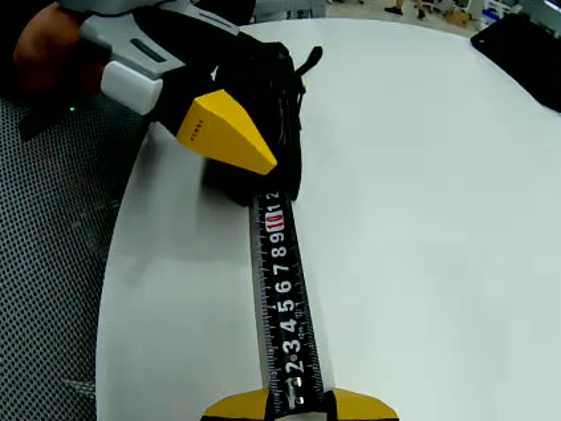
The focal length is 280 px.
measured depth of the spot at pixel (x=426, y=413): 10 cm
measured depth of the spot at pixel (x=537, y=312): 12 cm
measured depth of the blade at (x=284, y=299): 12 cm
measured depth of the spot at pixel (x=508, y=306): 13 cm
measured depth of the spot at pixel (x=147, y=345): 13 cm
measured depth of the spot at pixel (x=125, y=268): 16 cm
